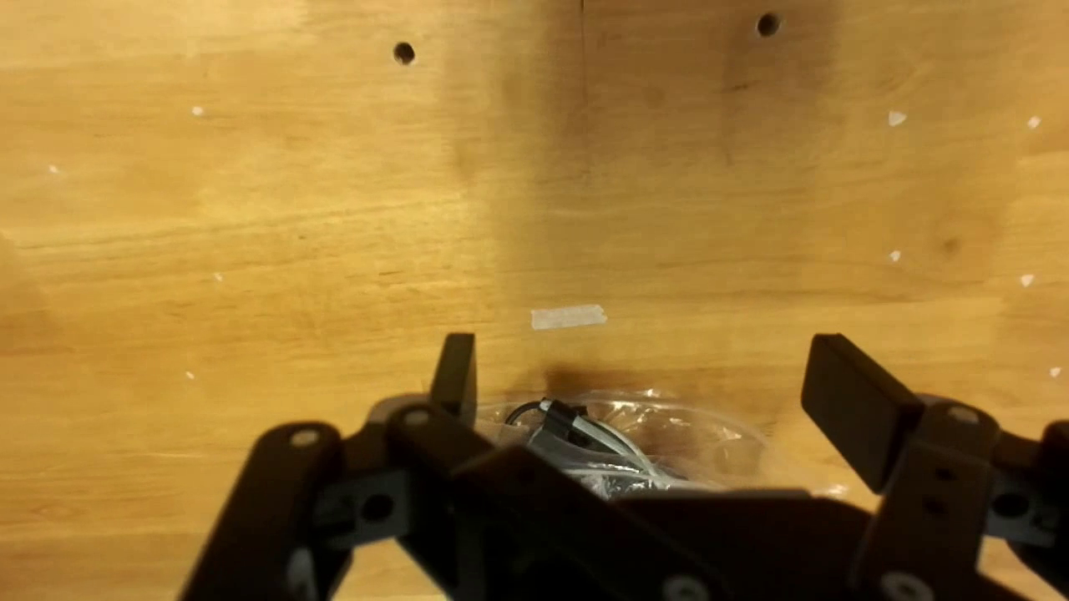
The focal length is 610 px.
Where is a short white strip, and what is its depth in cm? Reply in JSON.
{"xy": [569, 316], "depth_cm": 33.2}
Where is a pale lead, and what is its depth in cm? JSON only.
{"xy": [622, 442], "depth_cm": 33.3}
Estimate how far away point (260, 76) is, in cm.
27.8
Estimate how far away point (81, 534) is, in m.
0.424
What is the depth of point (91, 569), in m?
0.442
